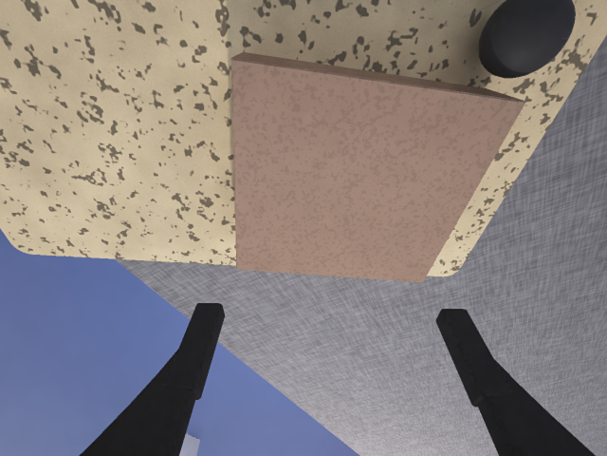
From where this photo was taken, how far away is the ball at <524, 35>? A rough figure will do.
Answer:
Estimated at 13 centimeters.
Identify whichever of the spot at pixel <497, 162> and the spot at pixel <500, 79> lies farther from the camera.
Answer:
That's the spot at pixel <497, 162>.
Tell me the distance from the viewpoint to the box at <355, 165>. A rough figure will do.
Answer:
Around 16 centimeters.
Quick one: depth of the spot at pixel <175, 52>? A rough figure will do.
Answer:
Around 16 centimeters.
